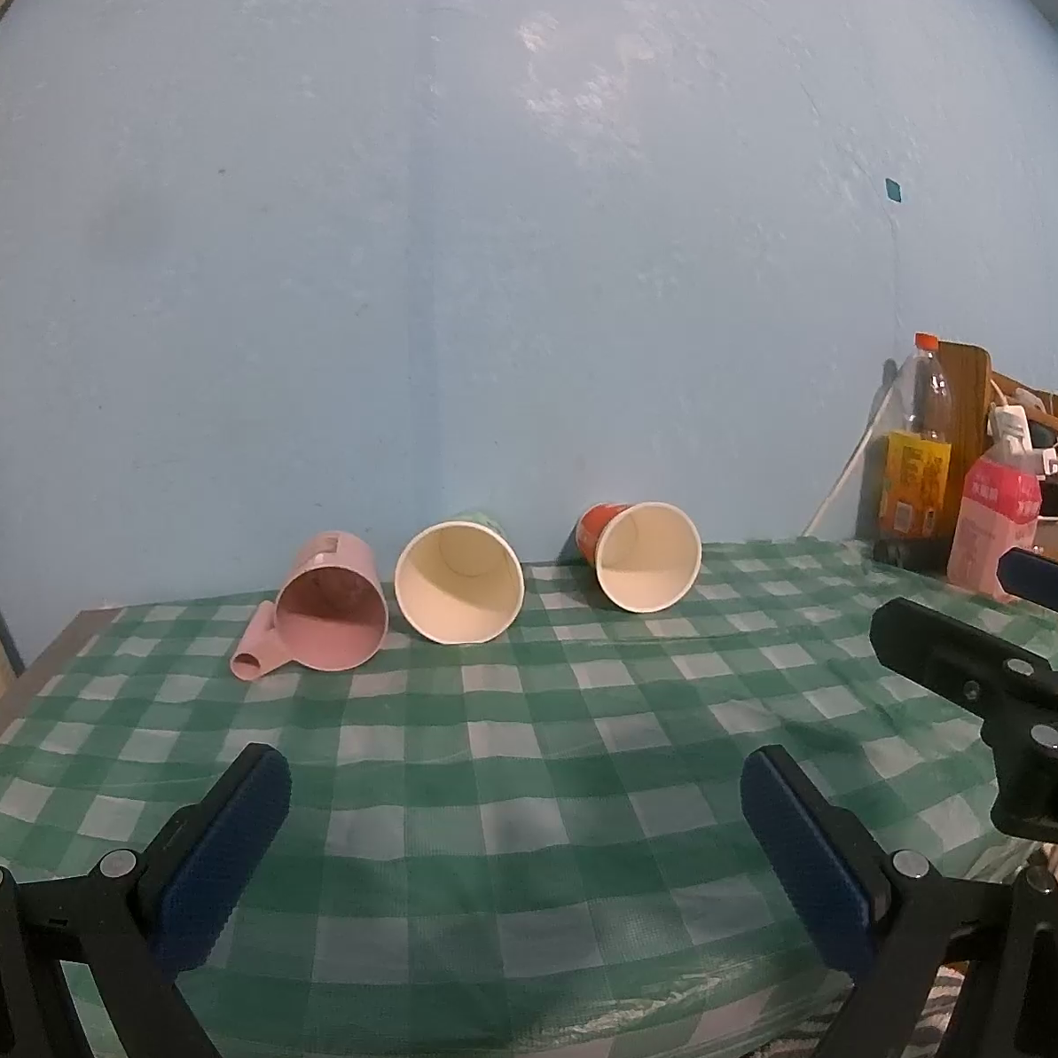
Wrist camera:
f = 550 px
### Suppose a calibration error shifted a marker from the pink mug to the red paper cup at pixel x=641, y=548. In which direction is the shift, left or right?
Right.

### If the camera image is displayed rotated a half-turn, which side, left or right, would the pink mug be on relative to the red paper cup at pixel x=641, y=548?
Right.

